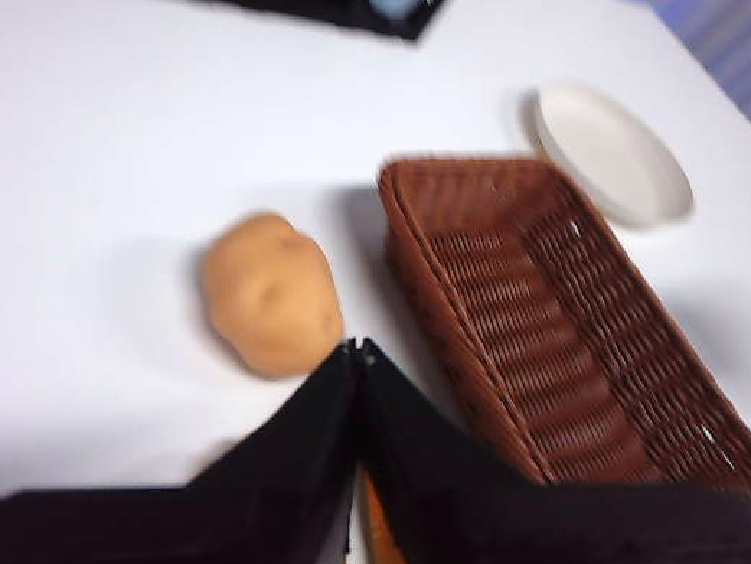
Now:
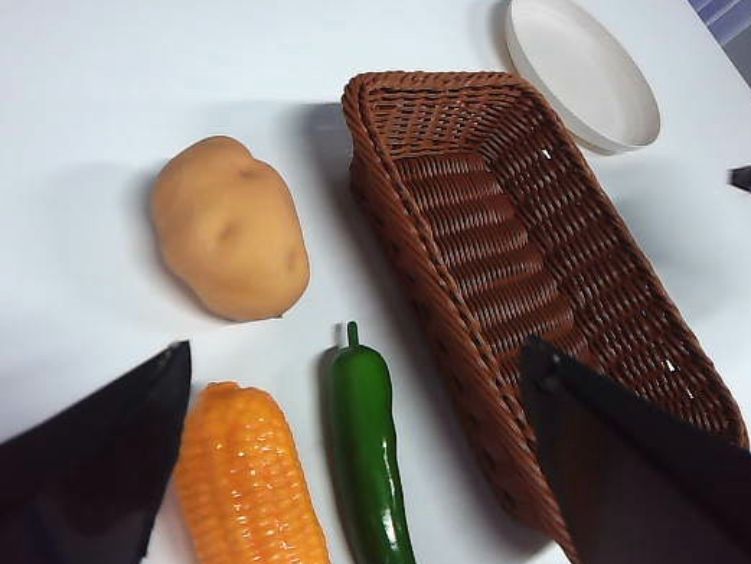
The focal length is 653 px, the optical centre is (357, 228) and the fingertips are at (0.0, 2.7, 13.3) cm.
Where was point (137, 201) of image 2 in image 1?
[188, 270]
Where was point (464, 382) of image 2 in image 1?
[493, 440]
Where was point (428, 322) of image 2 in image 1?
[459, 385]
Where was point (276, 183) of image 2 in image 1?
[314, 252]
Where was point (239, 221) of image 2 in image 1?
[280, 286]
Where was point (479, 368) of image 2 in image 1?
[507, 426]
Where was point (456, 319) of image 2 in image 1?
[484, 379]
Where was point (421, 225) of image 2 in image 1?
[451, 291]
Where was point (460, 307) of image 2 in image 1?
[488, 368]
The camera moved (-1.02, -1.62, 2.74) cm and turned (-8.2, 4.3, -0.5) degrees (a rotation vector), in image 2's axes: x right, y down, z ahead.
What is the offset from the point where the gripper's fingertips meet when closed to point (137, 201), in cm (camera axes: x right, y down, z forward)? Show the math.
In image 1: (188, 270)
Lens distortion: small
With the camera's turn undone = (188, 270) rotated by (8.2, -4.3, 0.5) degrees = (134, 174)
Shift in y = 174 − 201 = -27 px
Pixels from centre = 174 − 228 = -54 px
Depth = (focal length × move down − pixels from centre × move ahead) ÷ shift = (653 × (-1.62) − (-54) × 2.74) ÷ (-27) = (-1057.86 − (-147.96)) ÷ (-27) = -909.9 ÷ (-27) = 33.7 cm
Right of the camera = (x − centre x) × depth ÷ focal length = (137 − 357) × 33.7 ÷ 653 = -11.4 cm
Down from the camera = (y − centre y) × depth ÷ focal length = (201 − 228) × 33.7 ÷ 653 = -1.4 cm
From the fingertips = (right, down, depth) − fingertips = (-11.4, -1.4, 33.7) − (0.0, 2.7, 13.3) = (-11.4, -4.1, 20.4) cm
If I closed now, would that point be between the fingertips? no
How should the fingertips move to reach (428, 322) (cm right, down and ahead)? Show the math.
In image 1: (459, 385)
Lens distortion: small
With the camera's turn undone = (459, 385) rotated by (8.2, -4.3, 0.5) degrees = (406, 288)
Shift in y = 288 − 322 = -34 px
Pixels from centre = 288 − 228 = 60 px
Depth = (focal length × move down − pixels from centre × move ahead) ÷ shift = (653 × (-1.62) − 60 × 2.74) ÷ (-34) = (-1057.86 − 164.4) ÷ (-34) = -1222.26 ÷ (-34) = 35.9 cm
Right of the camera = (x − centre x) × depth ÷ focal length = (428 − 357) × 35.9 ÷ 653 = 3.9 cm
Down from the camera = (y − centre y) × depth ÷ focal length = (322 − 228) × 35.9 ÷ 653 = 5.2 cm
From the fingertips = (right, down, depth) − fingertips = (3.9, 5.2, 35.9) − (0.0, 2.7, 13.3) = (3.9, 2.5, 22.6) cm
If I closed now, would that point be between the fingertips? no
